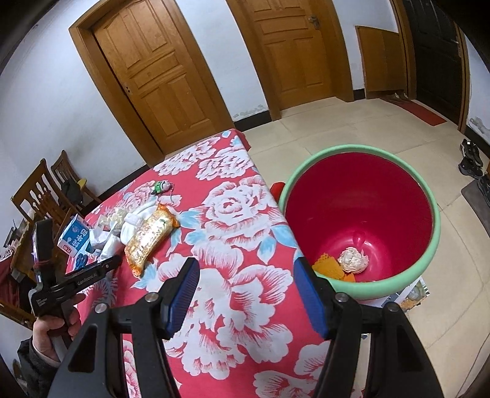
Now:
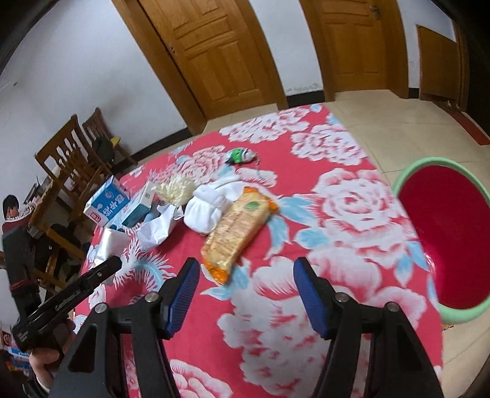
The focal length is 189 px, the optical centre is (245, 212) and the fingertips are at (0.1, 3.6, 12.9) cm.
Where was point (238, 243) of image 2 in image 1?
[149, 248]
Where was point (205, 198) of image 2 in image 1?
[130, 222]
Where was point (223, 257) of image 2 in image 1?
[139, 258]
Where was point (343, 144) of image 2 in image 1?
[236, 161]
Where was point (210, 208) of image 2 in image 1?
[134, 228]
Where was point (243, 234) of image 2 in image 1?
[152, 242]
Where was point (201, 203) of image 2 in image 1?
[128, 226]
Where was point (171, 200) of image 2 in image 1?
[113, 227]
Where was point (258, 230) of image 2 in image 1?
[164, 238]
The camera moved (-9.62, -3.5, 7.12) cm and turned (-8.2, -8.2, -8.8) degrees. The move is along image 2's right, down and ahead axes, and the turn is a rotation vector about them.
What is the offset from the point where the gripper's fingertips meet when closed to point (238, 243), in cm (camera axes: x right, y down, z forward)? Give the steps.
Match in image 1: (149, 248)
Lens distortion: too large to triangulate
Depth by eye ≈ 17.9 cm
Right of the camera = (x − centre x) × depth / focal length = (238 − 245) × 17.9 / 189 = -0.7 cm
Down from the camera = (y − centre y) × depth / focal length = (243 − 212) × 17.9 / 189 = 2.9 cm
Offset = (right, down, depth) − fingertips = (-0.7, 2.9, 17.9) − (0.1, 3.6, 12.9) = (-0.8, -0.7, 5.0) cm
Would the fingertips close on that exact spot? no
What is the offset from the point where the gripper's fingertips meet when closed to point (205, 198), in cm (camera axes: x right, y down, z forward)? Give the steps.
Match in image 1: (130, 222)
Lens distortion: too large to triangulate
Depth by eye ≈ 21.2 cm
Right of the camera ≈ -4.6 cm
Down from the camera ≈ -1.7 cm
Offset = (right, down, depth) − fingertips = (-4.6, -1.7, 21.2) − (0.1, 3.6, 12.9) = (-4.7, -5.3, 8.3) cm
Would the fingertips close on that exact spot? no
